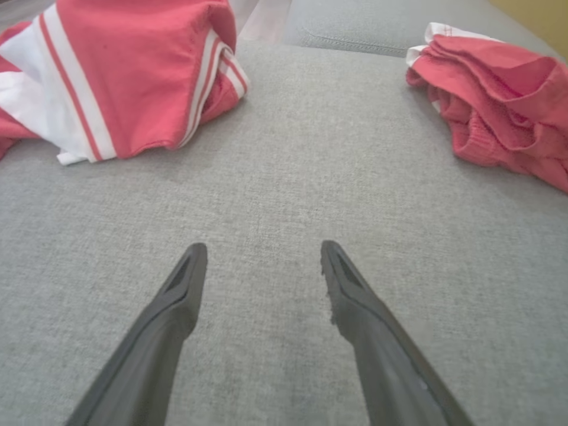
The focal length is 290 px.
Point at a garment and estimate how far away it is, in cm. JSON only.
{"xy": [529, 118], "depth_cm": 16.1}
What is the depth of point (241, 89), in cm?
21.5
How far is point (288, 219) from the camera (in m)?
0.16
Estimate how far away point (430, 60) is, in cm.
22.9
